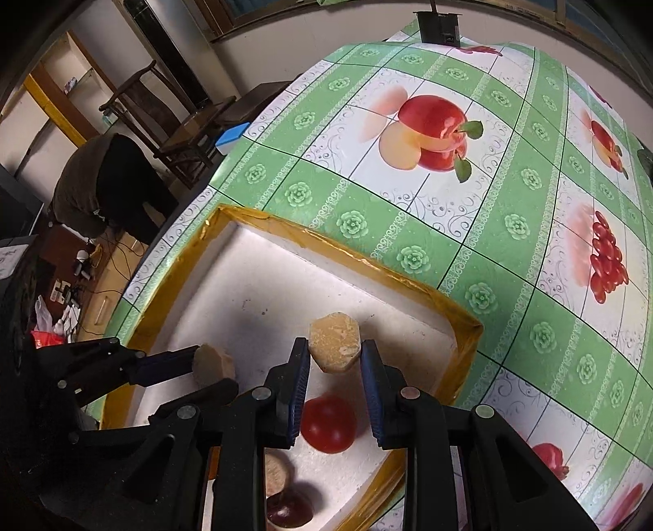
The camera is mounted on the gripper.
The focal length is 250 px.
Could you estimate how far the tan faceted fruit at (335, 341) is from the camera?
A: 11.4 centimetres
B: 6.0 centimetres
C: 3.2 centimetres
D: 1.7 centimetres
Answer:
A
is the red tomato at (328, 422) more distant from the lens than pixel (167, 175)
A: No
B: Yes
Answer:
A
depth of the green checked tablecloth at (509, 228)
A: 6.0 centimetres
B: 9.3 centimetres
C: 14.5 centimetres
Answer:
C
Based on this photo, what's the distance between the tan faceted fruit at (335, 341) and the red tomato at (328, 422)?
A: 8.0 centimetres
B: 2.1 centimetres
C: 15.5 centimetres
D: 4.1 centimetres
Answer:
D
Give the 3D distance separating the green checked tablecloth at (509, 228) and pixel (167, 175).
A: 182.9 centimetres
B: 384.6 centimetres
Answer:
A
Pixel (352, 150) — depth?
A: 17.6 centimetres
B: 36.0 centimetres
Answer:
A
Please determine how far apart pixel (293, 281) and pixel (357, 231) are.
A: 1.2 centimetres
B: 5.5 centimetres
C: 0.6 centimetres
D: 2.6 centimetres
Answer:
B
